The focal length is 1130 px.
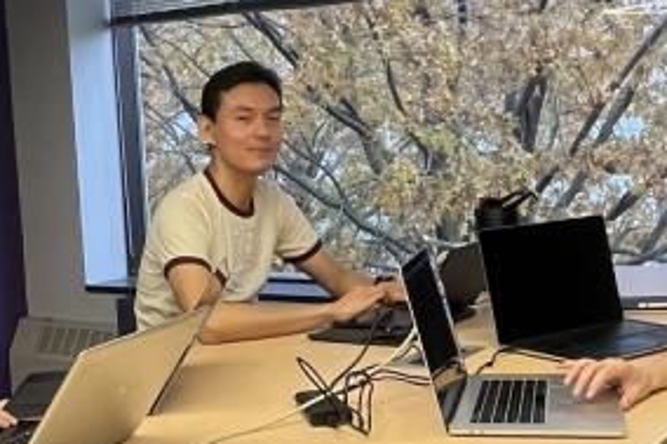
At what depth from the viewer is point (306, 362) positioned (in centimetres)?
214

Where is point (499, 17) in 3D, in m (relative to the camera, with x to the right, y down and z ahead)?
(0.57, -0.70, 4.02)

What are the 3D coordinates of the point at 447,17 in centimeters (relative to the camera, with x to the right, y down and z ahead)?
(41, -73, 414)

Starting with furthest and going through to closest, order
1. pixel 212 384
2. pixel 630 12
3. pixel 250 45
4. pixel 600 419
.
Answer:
pixel 250 45
pixel 630 12
pixel 212 384
pixel 600 419

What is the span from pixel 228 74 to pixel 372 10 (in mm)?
1516

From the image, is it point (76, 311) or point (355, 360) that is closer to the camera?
point (355, 360)

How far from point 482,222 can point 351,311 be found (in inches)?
22.3

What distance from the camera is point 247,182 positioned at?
9.62ft

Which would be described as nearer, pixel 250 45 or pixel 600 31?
pixel 600 31

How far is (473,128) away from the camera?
13.5ft

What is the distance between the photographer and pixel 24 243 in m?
4.97

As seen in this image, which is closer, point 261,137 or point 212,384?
point 212,384

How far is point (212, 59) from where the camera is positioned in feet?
15.7

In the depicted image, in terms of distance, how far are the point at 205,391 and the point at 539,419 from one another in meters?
0.62

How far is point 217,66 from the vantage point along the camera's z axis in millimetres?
4757

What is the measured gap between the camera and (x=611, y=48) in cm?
381

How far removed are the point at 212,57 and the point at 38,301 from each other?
1.32 meters

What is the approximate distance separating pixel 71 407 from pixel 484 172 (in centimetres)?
288

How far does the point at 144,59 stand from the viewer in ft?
16.3

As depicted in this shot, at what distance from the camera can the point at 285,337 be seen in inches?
97.5

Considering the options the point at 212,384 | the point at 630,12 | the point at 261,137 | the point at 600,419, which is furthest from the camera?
the point at 630,12

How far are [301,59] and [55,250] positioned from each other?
1380mm

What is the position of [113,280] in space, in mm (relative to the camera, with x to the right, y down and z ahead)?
(-959, 256, 4918)
